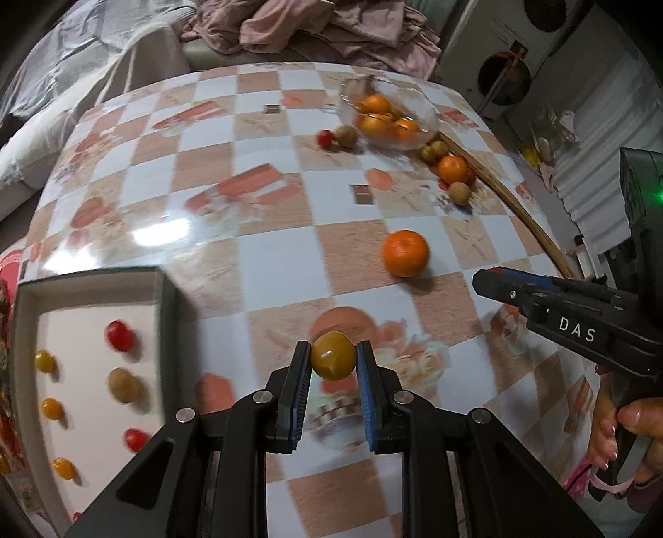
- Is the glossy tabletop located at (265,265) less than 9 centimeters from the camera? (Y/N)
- N
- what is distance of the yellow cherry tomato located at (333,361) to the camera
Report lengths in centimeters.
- Depth: 10.9 centimeters.
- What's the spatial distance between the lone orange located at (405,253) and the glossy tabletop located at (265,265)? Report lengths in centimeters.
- Roughly 10.6 centimeters in a straight line.
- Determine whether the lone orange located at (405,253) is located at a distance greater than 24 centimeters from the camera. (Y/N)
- N
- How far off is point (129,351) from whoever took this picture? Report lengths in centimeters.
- Maybe 14.3 centimeters.
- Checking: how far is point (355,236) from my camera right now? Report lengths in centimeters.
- I'd say 21.6 centimeters.
